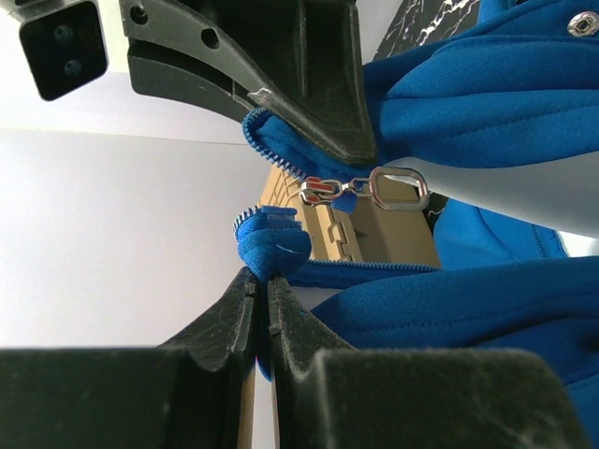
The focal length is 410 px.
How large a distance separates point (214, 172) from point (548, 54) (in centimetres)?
79.6

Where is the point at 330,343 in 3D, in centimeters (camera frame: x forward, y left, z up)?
(8.2, -0.6, -2.4)

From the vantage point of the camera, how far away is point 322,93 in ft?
0.54

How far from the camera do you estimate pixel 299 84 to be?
16.5cm

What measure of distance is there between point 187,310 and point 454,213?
0.48 metres

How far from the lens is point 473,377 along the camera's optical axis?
33 mm

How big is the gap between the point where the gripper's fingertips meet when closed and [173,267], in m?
0.65

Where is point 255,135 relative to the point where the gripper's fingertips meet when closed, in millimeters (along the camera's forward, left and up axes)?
(10, 3, 54)

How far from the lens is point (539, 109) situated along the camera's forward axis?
0.16 m

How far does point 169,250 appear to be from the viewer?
776mm

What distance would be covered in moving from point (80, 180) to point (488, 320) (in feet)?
2.76

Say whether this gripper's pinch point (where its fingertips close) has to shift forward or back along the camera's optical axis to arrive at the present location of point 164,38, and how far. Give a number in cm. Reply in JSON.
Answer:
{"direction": "forward", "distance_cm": 2.1}

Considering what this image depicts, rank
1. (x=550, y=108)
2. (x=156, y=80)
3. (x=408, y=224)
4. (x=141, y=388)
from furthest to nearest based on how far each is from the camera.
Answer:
(x=408, y=224) → (x=156, y=80) → (x=550, y=108) → (x=141, y=388)

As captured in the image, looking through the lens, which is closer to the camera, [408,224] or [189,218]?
[408,224]

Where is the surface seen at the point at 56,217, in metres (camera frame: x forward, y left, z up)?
(0.740, 0.467, 0.014)

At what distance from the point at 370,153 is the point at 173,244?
692 mm

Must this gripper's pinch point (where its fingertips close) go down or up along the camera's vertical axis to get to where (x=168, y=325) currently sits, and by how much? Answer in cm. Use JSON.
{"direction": "down", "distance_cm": 15.9}

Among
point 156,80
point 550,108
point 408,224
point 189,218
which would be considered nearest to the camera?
point 550,108

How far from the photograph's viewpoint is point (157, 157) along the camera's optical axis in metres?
0.88

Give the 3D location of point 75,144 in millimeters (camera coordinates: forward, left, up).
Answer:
(836, 484, 173)

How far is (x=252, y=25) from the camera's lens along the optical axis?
0.18 metres

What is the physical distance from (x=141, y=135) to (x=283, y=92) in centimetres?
82.9

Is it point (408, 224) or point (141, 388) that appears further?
point (408, 224)

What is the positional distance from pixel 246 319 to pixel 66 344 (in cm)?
67.5

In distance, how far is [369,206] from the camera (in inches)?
23.29

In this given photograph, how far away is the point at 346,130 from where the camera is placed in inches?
6.15
